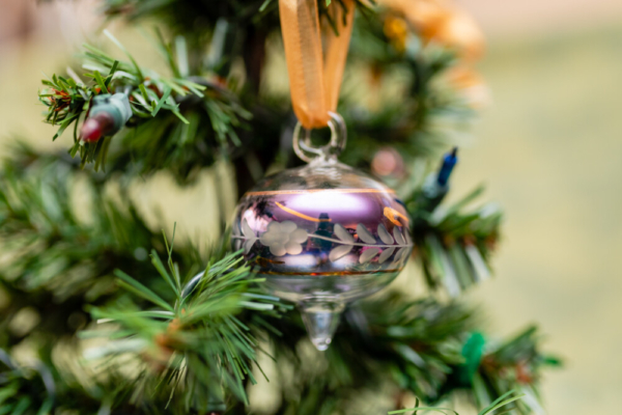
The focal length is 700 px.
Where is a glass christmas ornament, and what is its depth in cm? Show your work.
Position in the image: (323, 232)
Endpoints: (299, 125), (326, 349)
Apparent span = sqrt((326 - 299)**2 + (349 - 125)**2) = 226 px
Physical span ~ 6.8 cm
Distance = focal length * physical span / apparent span = 700 * 6.8 / 226 = 21.1 cm
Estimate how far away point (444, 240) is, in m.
0.287
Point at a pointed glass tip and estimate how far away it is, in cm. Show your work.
Position in the image: (321, 322)
Endpoints: (320, 351), (322, 303)
Apparent span = sqrt((322 - 320)**2 + (351 - 303)**2) = 48 px
Physical span ~ 1.6 cm
Distance = focal length * physical span / apparent span = 700 * 1.6 / 48 = 23.3 cm
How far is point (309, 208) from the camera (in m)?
0.207
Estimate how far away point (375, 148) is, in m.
0.338
